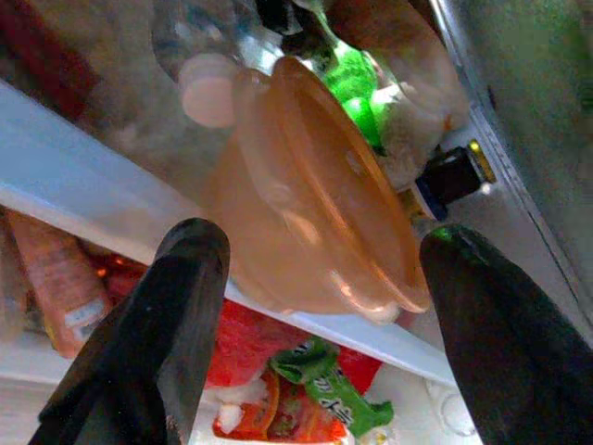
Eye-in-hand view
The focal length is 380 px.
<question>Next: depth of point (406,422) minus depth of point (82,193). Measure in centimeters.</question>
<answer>37</answer>
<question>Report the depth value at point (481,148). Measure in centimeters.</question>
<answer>54</answer>
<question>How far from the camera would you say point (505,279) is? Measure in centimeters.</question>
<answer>7</answer>
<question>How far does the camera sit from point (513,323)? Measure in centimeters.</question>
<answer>6</answer>
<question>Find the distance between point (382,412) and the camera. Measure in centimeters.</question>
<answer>43</answer>
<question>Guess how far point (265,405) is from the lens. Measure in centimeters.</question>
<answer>44</answer>
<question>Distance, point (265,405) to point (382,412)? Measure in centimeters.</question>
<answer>14</answer>
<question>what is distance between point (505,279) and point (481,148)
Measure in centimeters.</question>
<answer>53</answer>
